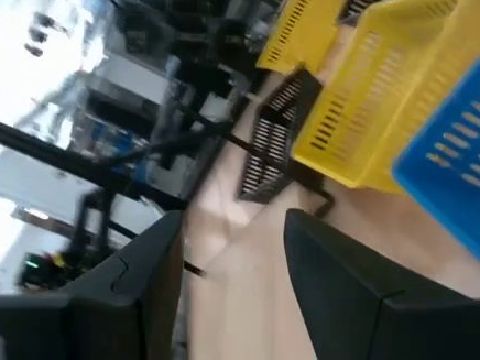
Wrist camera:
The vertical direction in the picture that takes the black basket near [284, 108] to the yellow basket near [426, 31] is up.
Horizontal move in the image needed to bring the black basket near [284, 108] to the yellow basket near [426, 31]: right.
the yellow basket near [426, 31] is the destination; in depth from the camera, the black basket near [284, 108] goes closer
